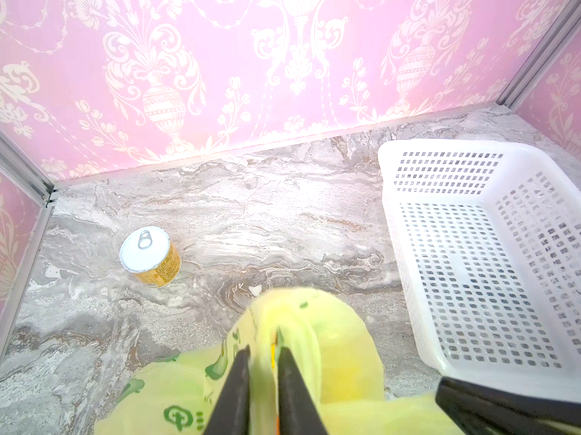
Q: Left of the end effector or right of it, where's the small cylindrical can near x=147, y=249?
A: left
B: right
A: A: left
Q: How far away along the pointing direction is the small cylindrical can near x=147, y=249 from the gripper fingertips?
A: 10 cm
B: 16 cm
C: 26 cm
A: C: 26 cm
